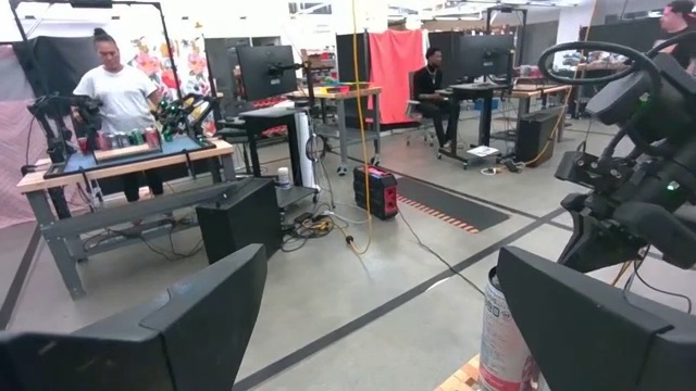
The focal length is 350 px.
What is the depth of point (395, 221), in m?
3.12
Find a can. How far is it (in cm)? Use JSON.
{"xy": [508, 364], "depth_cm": 35.1}
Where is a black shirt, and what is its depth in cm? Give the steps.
Pixel: (429, 75)
Opposite edges: (413, 82), (440, 82)
Size in pixels = 440 − 413 = 27 px
Actual size ≈ 35.7 cm
Depth = focal length × actual size / size in pixels = 350 × 35.7 / 27 = 462.8 cm
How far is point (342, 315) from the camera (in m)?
2.04
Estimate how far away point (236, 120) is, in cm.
315.6
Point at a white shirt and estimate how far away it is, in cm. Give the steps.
Pixel: (122, 88)
Opposite edges: (115, 73), (115, 131)
Size in pixels = 131 − 73 = 58 px
Actual size ≈ 41.6 cm
Depth = focal length × actual size / size in pixels = 350 × 41.6 / 58 = 251.0 cm
